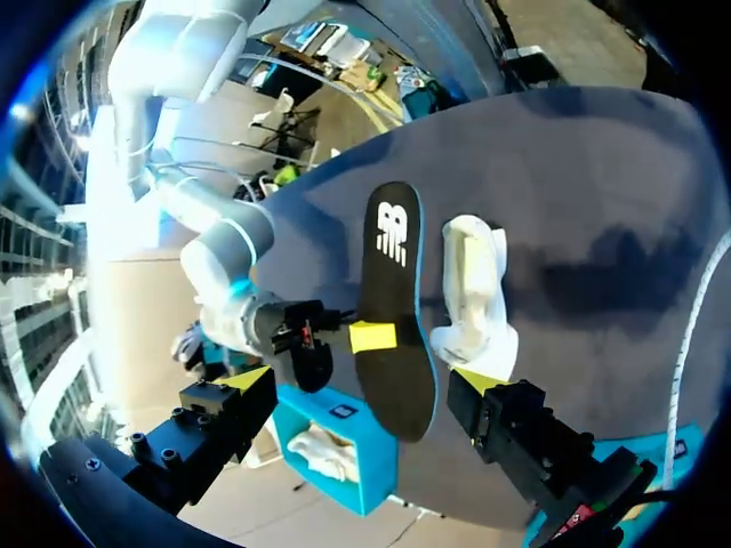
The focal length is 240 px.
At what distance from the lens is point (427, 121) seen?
41.3cm

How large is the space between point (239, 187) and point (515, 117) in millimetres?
1852

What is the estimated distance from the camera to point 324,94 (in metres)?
1.813

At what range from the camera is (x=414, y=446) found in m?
0.460

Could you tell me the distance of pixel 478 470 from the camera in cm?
35.0

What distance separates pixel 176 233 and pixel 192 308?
701 mm

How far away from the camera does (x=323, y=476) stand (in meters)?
0.555

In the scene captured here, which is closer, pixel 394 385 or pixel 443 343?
pixel 394 385

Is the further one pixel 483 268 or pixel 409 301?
pixel 483 268

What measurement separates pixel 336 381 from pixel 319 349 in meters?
0.397

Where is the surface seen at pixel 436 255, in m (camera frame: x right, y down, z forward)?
(0.134, -0.045, 0.427)

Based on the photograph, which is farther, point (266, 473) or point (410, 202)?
point (266, 473)

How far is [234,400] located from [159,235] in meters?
2.210

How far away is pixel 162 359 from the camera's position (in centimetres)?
157.9

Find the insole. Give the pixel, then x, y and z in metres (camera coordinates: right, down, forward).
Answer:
(394, 285), at (0.027, 0.006, 0.211)

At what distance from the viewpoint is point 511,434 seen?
4.7 centimetres

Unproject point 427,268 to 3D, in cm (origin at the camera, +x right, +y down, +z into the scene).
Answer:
(12.0, -2.0, 44.1)

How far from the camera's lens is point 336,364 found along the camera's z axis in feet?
2.032
